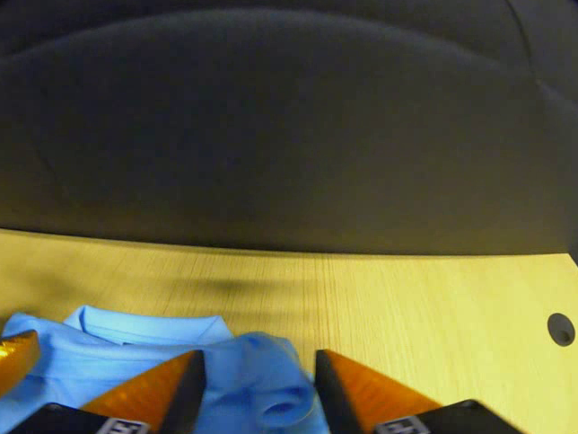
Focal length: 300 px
Depth of the table at (444, 304) from the viewer?
Answer:
Depth: 24.5 cm.
Camera distance of the spot at pixel (108, 36)?
Answer:
The camera is 9.9 cm from the spot at pixel (108, 36).
distance from camera to the spot at pixel (162, 143)?
Answer:
About 16.6 cm from the camera.
